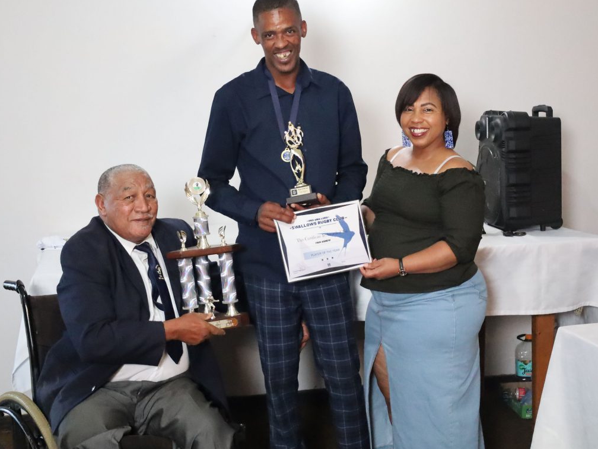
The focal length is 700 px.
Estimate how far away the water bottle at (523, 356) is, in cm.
359.6
